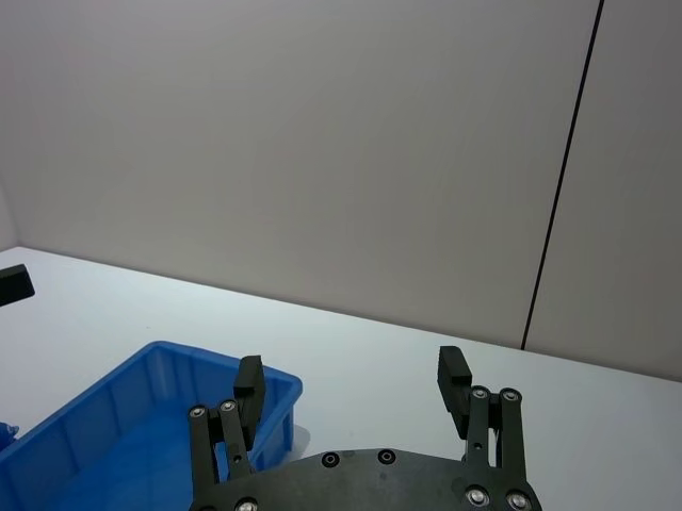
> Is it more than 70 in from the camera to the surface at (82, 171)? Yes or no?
no
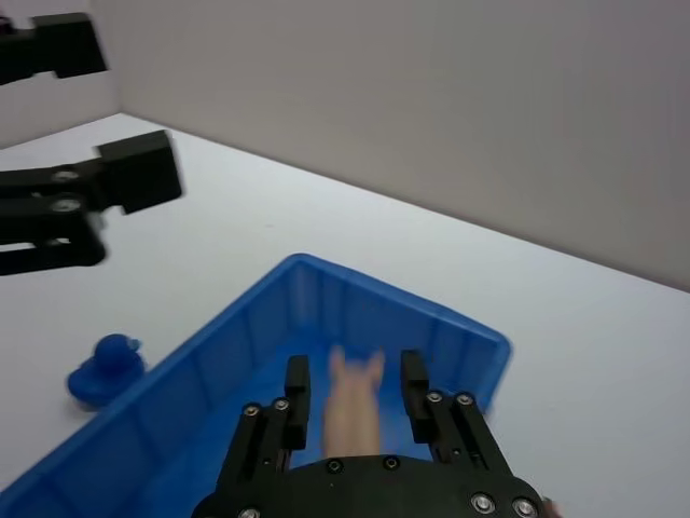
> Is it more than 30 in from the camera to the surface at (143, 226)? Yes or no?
no
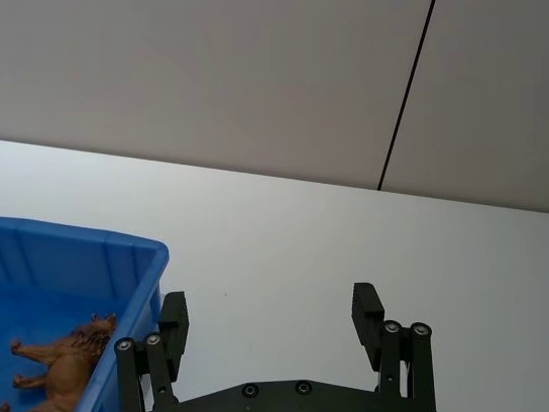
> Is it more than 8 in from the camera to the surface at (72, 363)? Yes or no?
yes
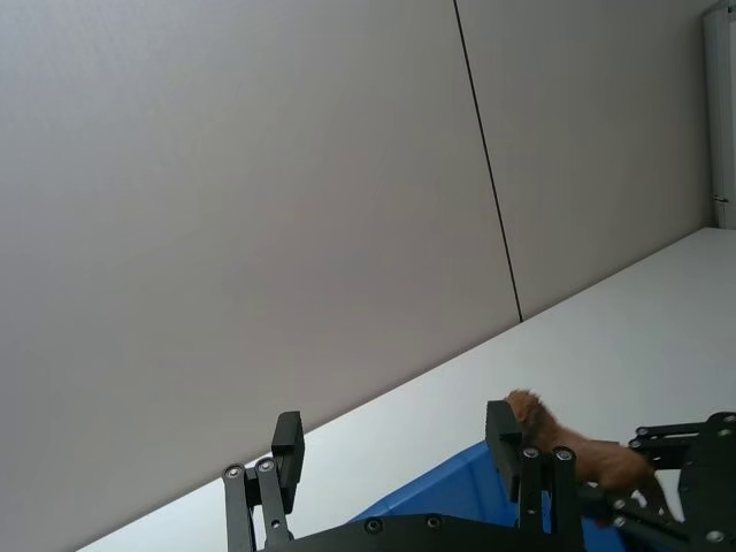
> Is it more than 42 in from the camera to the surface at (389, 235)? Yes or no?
no
